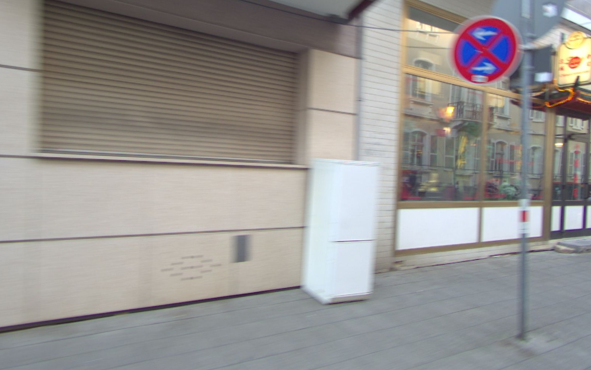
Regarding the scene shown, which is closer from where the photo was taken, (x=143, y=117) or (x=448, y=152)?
(x=143, y=117)

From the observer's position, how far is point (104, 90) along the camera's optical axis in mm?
3662

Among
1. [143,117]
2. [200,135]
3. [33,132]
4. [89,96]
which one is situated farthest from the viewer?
[200,135]

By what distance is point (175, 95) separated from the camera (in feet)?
13.2

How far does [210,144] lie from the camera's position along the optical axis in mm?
4295

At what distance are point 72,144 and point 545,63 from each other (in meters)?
4.32

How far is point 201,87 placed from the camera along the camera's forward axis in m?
4.20

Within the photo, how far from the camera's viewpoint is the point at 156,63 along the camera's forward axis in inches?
155

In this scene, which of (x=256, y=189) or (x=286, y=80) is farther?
(x=286, y=80)

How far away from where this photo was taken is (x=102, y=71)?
143 inches

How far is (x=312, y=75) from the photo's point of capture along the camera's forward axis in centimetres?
468

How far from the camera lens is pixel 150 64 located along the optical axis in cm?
389

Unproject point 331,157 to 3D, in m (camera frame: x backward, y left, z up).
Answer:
(-4.52, -0.41, 0.30)

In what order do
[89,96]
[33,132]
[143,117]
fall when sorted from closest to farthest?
1. [33,132]
2. [89,96]
3. [143,117]

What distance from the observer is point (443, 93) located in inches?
267

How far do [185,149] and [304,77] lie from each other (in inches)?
64.7

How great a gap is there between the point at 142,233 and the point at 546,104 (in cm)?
813

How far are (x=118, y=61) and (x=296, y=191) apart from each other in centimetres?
230

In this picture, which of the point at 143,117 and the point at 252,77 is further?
the point at 252,77

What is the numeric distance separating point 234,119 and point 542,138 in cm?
655

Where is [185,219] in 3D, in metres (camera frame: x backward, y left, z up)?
(-3.88, 1.09, -0.33)

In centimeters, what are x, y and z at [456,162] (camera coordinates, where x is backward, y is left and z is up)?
(-678, -269, 37)

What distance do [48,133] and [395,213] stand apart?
437 cm
